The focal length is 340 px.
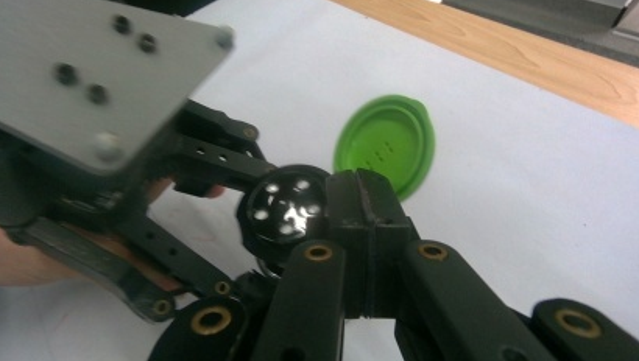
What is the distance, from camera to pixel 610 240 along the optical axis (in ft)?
0.654

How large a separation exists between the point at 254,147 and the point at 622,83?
0.338 meters

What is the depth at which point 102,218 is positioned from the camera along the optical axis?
0.096 meters

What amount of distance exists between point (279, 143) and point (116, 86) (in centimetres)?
21.8

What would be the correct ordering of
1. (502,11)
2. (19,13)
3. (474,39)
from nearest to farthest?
(19,13) < (474,39) < (502,11)

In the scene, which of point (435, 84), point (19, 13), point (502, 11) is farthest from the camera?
point (502, 11)

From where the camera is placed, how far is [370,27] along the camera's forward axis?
1.191 feet

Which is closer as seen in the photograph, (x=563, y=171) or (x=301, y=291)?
(x=301, y=291)

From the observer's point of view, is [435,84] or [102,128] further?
[435,84]

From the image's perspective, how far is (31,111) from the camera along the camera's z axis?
59 mm

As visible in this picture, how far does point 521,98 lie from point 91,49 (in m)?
0.297

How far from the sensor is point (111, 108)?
65 mm

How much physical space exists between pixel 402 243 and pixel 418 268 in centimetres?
1.3

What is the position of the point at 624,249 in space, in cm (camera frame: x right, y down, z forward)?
(17.9, 4.1, 19.5)

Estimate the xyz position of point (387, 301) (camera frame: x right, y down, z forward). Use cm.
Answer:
(1.9, 3.4, 9.4)

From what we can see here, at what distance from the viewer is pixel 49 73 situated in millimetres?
61

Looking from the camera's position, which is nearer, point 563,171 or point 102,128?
point 102,128

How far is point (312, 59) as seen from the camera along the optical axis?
1.132ft

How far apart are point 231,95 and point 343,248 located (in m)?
0.275

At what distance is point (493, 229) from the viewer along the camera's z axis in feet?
0.703

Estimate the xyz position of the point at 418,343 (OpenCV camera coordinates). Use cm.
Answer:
(2.3, 3.9, 8.0)

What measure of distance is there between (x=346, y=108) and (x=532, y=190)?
15.6 cm

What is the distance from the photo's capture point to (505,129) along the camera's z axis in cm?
25.8
